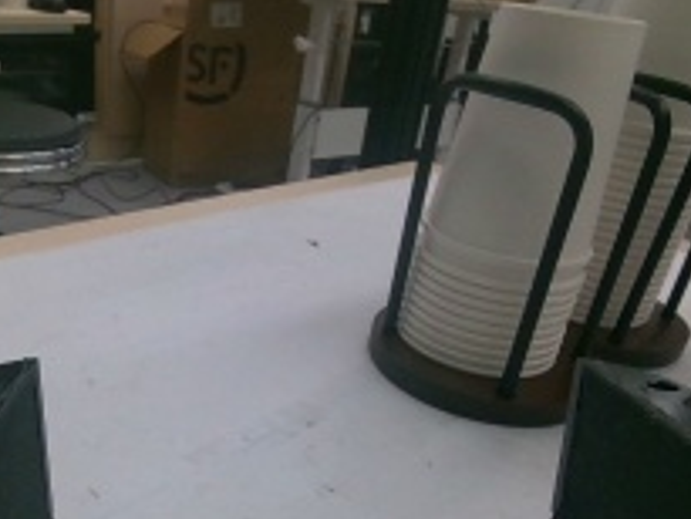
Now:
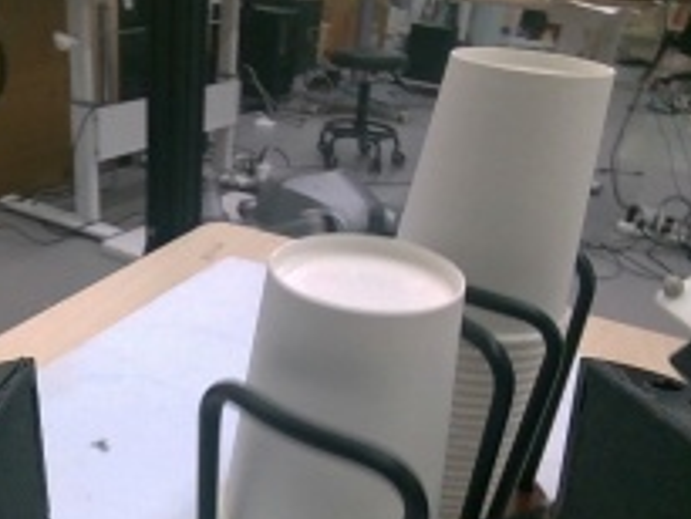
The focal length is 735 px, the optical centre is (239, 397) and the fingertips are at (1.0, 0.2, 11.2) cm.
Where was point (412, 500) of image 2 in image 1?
[582, 138]
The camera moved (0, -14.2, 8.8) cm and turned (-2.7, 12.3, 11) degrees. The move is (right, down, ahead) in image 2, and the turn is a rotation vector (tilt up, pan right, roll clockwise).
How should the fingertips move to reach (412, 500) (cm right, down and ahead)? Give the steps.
In image 1: (582, 138)
Lens distortion: small
Without the rotation = (582, 138) rotated by (2.7, -12.3, -11) degrees = (356, 73)
Shift in y = 73 - 500 = -427 px
Pixels from centre = 73 - 397 = -324 px
Depth = (focal length * move down - pixels from centre * move ahead) / shift = (735 * (-14.2) - (-324) * 8.8) / (-427) = (-10437 - (-2851.2)) / (-427) = -7585.8 / (-427) = 17.8 cm
Right of the camera = (x - centre x) * depth / focal length = (412 - 239) * 17.8 / 735 = 4.2 cm
Down from the camera = (y - centre y) * depth / focal length = (500 - 397) * 17.8 / 735 = 2.5 cm
Offset = (right, down, depth) - fingertips = (4.2, 2.5, 17.8) - (1.0, 0.2, 11.2) = (3.2, 2.3, 6.6) cm
Would closing now pinch that exact spot? no
